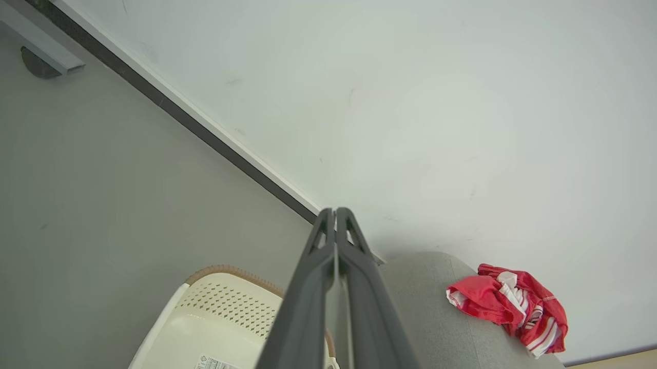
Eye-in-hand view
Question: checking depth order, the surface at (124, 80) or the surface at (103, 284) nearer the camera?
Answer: The surface at (103, 284).

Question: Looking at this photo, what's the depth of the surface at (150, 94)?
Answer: About 60.8 cm.

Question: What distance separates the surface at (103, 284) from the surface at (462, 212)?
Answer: About 82.7 cm.

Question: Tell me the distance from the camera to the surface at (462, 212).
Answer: About 72.7 cm.

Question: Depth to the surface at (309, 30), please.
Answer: About 49.3 cm.

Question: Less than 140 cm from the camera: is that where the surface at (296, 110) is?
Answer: Yep.

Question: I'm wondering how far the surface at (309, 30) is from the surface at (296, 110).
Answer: About 16.8 cm.

